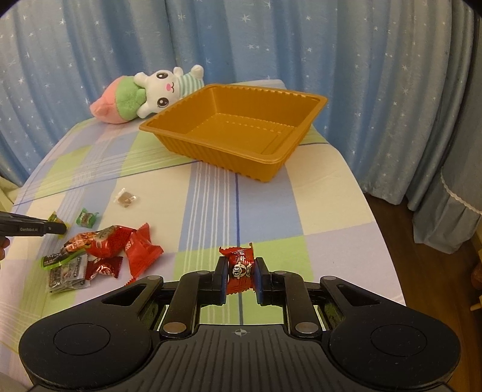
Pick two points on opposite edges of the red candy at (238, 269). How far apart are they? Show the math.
Actual span ≈ 2.9 cm
Edge pixels: (235, 247), (242, 291)
Apparent span = √((242 - 235)² + (291 - 247)²) = 45 px
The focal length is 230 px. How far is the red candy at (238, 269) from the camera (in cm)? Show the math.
Distance from the camera = focal length · actual span / apparent span = 230 · 2.9 / 45 = 14.8 cm
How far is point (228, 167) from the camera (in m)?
0.332
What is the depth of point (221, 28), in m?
0.577
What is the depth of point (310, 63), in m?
0.682
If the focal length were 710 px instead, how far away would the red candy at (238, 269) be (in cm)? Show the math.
Distance from the camera = focal length · actual span / apparent span = 710 · 2.9 / 45 = 45.8 cm
